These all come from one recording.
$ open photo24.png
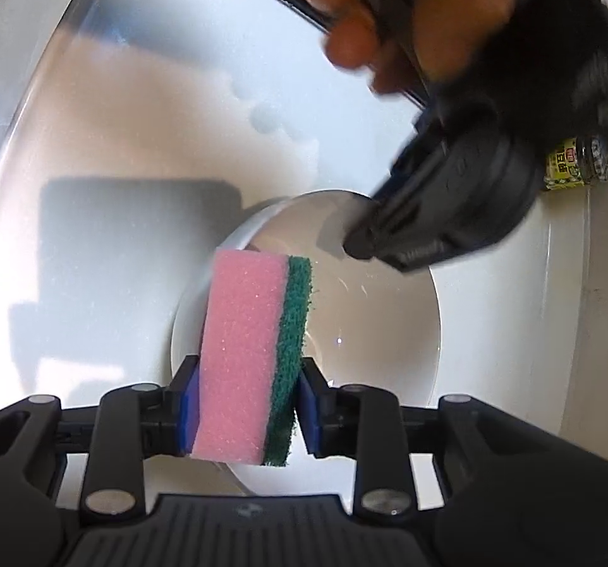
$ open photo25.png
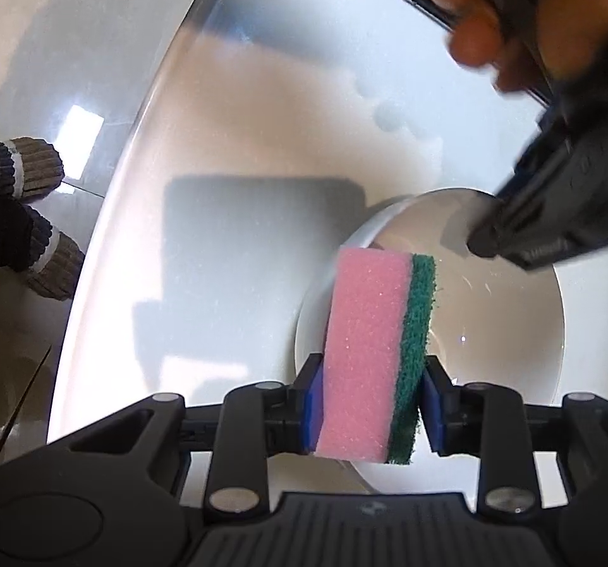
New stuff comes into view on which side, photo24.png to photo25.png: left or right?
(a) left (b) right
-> (a) left
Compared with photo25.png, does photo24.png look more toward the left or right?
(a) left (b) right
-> (b) right
